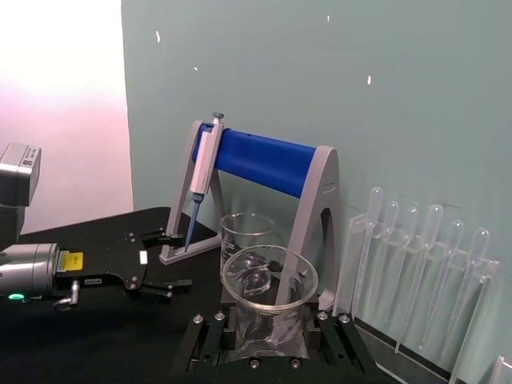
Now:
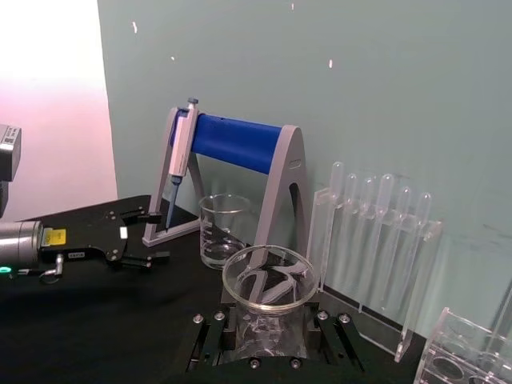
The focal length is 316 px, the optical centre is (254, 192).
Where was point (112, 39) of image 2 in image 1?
[134, 48]
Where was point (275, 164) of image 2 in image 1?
[308, 186]
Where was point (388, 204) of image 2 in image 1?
[435, 237]
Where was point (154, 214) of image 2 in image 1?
[175, 236]
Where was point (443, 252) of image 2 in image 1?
[497, 293]
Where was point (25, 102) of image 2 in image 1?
[45, 110]
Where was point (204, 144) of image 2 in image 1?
[229, 161]
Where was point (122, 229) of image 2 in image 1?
[141, 253]
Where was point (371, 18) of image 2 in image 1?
[419, 32]
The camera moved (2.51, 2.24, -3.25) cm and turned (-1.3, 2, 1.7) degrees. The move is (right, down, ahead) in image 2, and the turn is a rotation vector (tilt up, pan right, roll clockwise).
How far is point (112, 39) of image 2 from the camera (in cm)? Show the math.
Same point in image 1: (134, 48)
Lens distortion: small
Without the rotation = (134, 48) rotated by (1.3, -2, -1.7) degrees = (115, 41)
Disparity in x = 115 − 112 = 3 px, too small to triangulate
Estimated depth ≈ 91.8 cm
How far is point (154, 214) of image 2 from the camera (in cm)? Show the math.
Same point in image 1: (175, 236)
Lens distortion: small
Without the rotation = (175, 236) rotated by (1.3, -2, -1.7) degrees = (165, 232)
Disparity in y = 232 − 214 = 18 px
Pixels from centre = 232 − 192 = 40 px
Depth = (focal length × move down − pixels from centre × move ahead) / disparity = (316 × 2.24 − 40 × (-3.25)) / 18 = (707.84 − (-130)) / 18 = 837.84 / 18 = 46.5 cm
